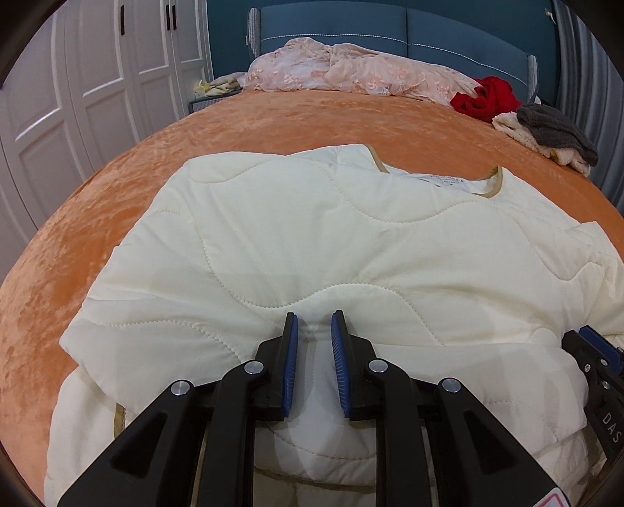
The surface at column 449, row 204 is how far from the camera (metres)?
0.13 metres.
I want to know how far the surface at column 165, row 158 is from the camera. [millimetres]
331 millimetres.
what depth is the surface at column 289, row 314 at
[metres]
0.11 metres.
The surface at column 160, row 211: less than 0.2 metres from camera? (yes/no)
Yes.
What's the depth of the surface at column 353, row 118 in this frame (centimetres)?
45 centimetres.
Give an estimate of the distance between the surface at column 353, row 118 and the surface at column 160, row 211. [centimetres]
45 centimetres.
